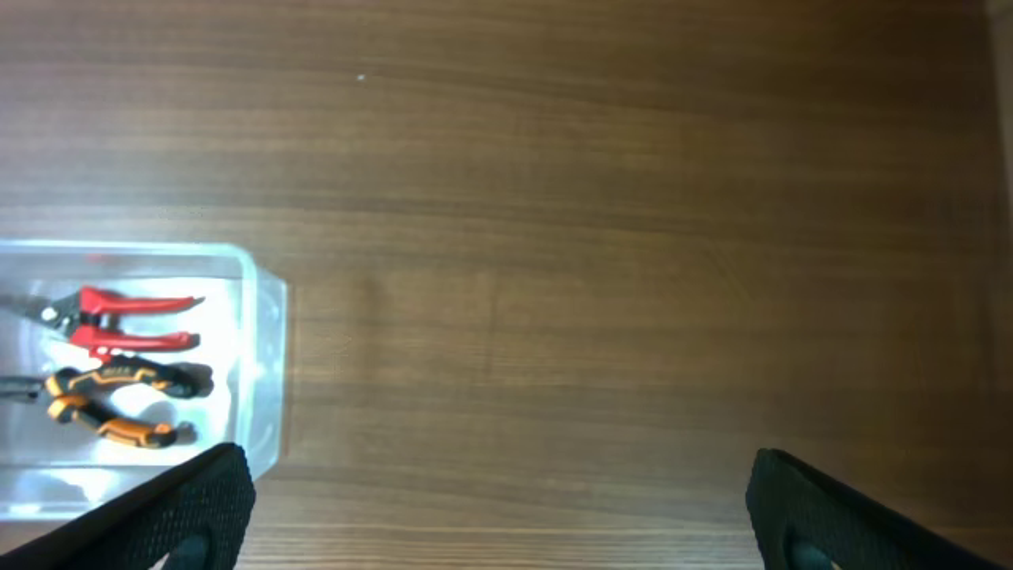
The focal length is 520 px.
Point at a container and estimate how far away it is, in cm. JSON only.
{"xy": [68, 469], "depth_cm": 42.0}
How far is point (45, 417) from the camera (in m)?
0.423
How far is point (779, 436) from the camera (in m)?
0.448
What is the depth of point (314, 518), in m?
0.424
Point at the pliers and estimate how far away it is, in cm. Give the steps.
Position in the image: (79, 314)
Opposite edges: (95, 357), (102, 289)
Size in the image = sqrt((102 - 95)**2 + (357 - 289)**2) = 68 px
True size ~ 5.6 cm
Distance = focal length * true size / size in the image = 520 * 5.6 / 68 = 42.8 cm
